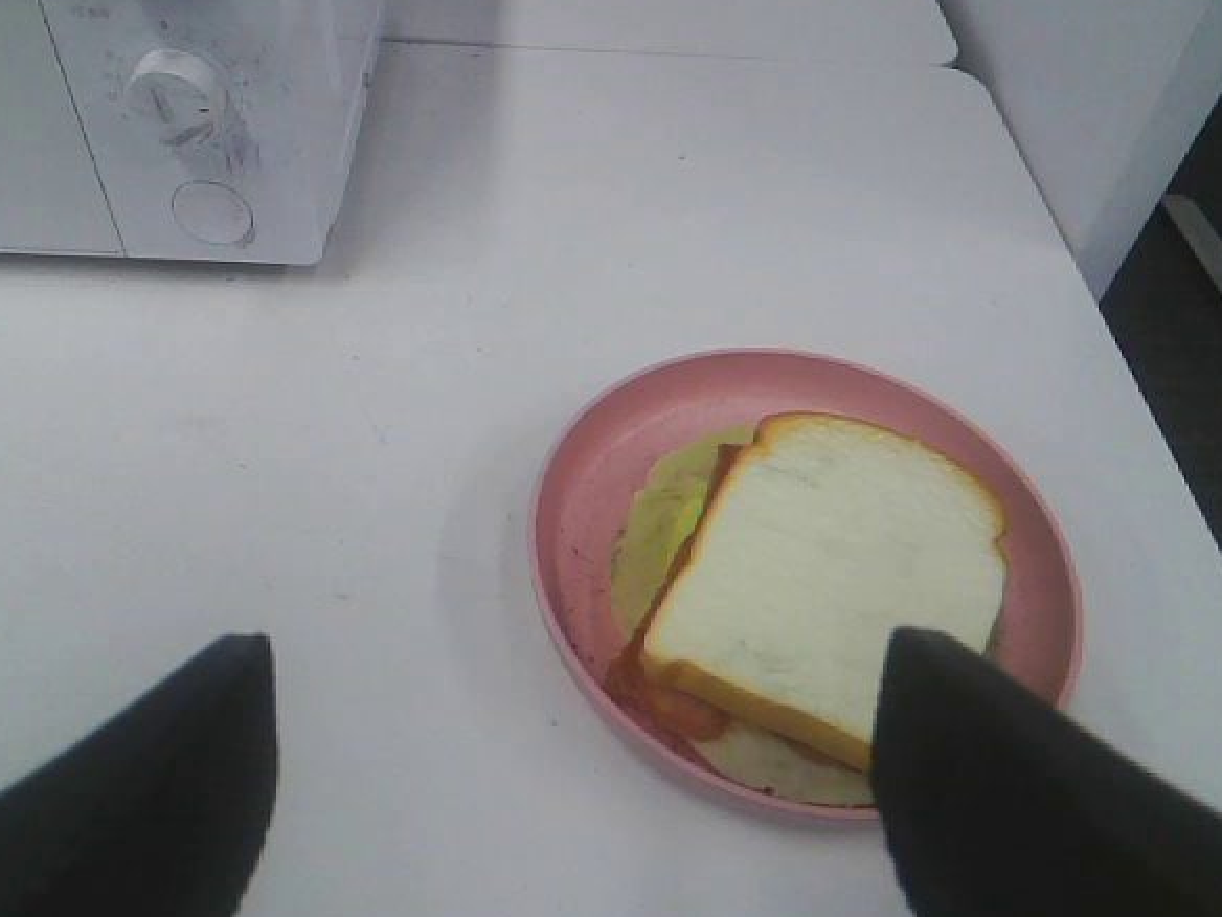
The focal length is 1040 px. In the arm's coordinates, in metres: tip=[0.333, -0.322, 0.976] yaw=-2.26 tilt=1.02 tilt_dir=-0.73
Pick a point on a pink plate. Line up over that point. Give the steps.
Pink plate: at (578, 476)
Where the gripper would land: below the picture
Gap right in the picture ≈ 0.022 m
Gap up in the picture ≈ 0.200 m
Picture right, in the arm's axes = (cos(yaw), sin(yaw)) = (cos(-2.26), sin(-2.26)) = (-0.636, -0.772)
Picture up, in the arm's axes = (-sin(yaw), cos(yaw)) = (0.772, -0.636)
Move = gap right × picture right + gap up × picture up = 0.022 × (-0.636, -0.772) + 0.200 × (0.772, -0.636) = (0.140, -0.144) m
Target = tip + move = (0.333, -0.322) + (0.140, -0.144) = (0.473, -0.466) m
Distance to move = √(0.140² + (-0.144)²) = 0.201 m
Lined up already (within 0.02 m)? 0.201 ≥ 0.02, so no
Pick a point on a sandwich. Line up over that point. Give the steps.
Sandwich: at (825, 568)
Where the gripper would land: below the picture
Gap right in the picture ≈ 0.106 m
Gap up in the picture ≈ 0.138 m
Picture right, in the arm's axes = (cos(yaw), sin(yaw)) = (cos(-2.26), sin(-2.26)) = (-0.636, -0.772)
Picture up, in the arm's axes = (-sin(yaw), cos(yaw)) = (0.772, -0.636)
Move = gap right × picture right + gap up × picture up = 0.106 × (-0.636, -0.772) + 0.138 × (0.772, -0.636) = (0.039, -0.170) m
Target = tip + move = (0.333, -0.322) + (0.039, -0.170) = (0.372, -0.492) m
Distance to move = √(0.039² + (-0.170)²) = 0.174 m
Lined up already (within 0.02 m)? 0.174 ≥ 0.02, so no
